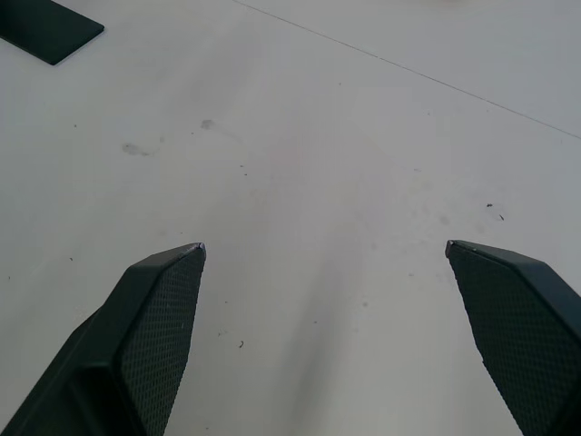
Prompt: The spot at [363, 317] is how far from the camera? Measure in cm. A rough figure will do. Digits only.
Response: 20

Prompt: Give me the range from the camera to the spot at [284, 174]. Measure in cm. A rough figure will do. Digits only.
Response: 24

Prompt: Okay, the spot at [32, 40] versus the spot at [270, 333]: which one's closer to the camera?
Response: spot at [270, 333]

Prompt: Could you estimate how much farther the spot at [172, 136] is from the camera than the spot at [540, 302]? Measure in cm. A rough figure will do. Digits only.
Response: 18

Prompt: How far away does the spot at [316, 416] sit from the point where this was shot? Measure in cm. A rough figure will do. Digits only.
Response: 17

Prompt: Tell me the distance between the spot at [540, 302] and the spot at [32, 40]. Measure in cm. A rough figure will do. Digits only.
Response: 34

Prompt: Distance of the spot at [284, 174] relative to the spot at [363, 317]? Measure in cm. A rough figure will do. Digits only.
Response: 10

